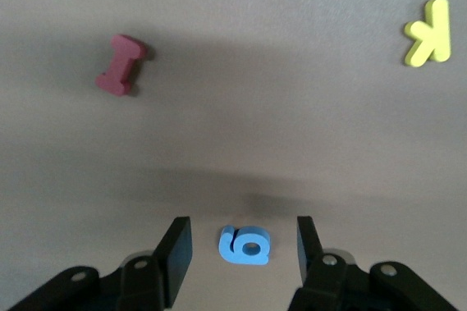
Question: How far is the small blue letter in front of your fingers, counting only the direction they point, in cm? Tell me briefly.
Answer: About 3.7cm, forward only.

